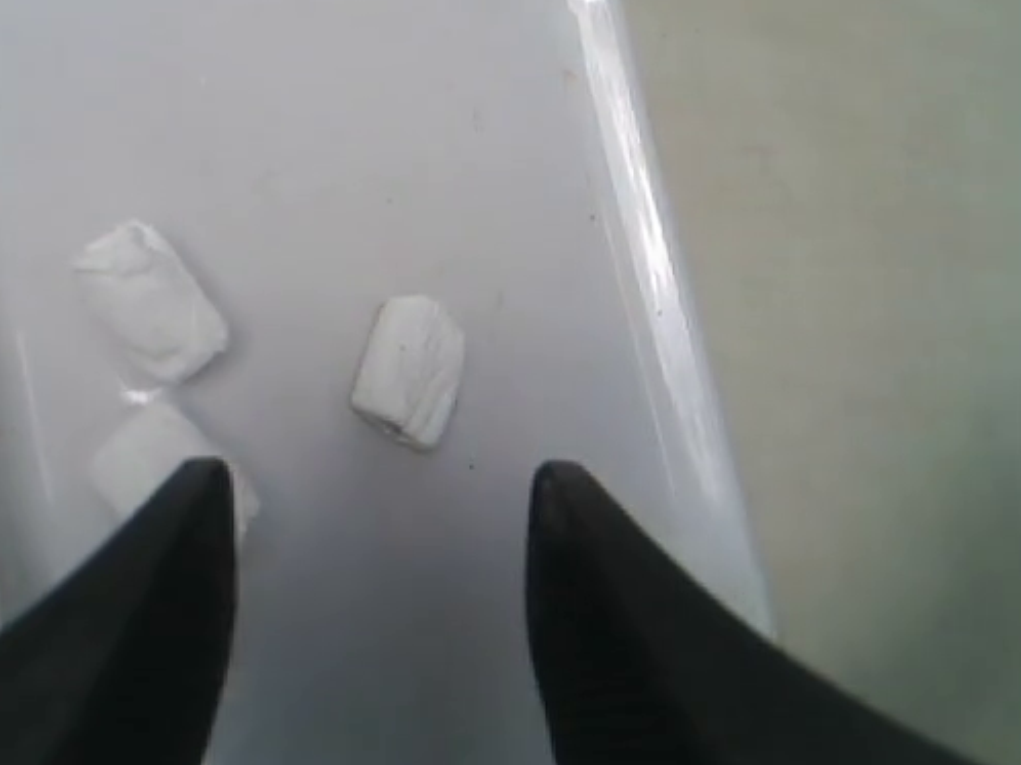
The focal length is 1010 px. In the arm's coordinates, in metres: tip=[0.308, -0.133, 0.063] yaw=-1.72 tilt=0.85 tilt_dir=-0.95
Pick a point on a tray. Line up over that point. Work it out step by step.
Tray: at (646, 245)
Where the gripper would land: (126, 507)
Error right in the image ≈ 0.143 m
Error up in the image ≈ 0.064 m
Image right, in the arm's axes = (cos(yaw), sin(yaw)) = (cos(-1.72), sin(-1.72)) = (-0.149, -0.989)
Image up, in the arm's axes = (-sin(yaw), cos(yaw)) = (0.989, -0.149)
Move = error right × image right + error up × image up = 0.143 × (-0.149, -0.989) + 0.064 × (0.989, -0.149) = (0.042, -0.151) m
New position = tip + move = (0.308, -0.133) + (0.042, -0.151) = (0.350, -0.284) m
Length of the move = √(0.042² + (-0.151)²) = 0.157 m
Lined up before the move (within 0.02 m)? 0.157 ≥ 0.02, so no
